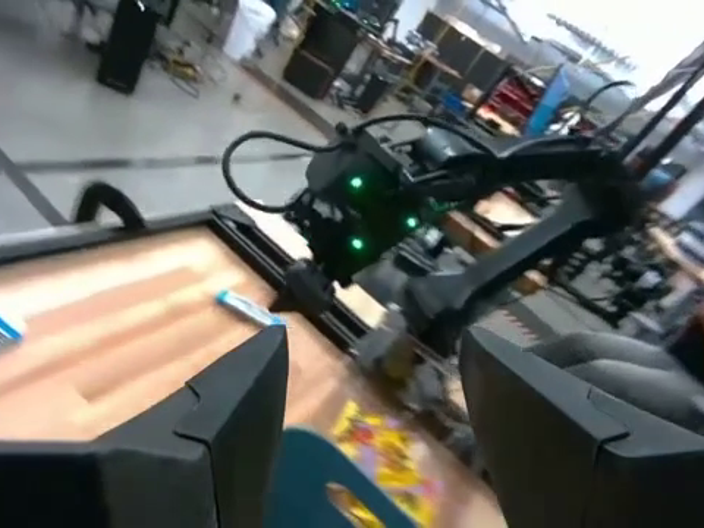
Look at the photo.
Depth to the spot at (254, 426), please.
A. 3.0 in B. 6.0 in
A. 3.0 in

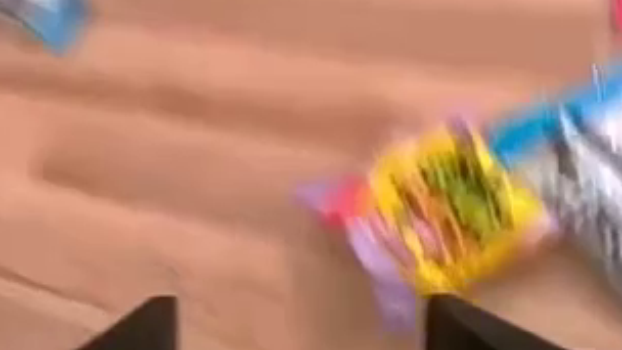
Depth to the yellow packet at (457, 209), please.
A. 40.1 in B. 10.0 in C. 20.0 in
B. 10.0 in

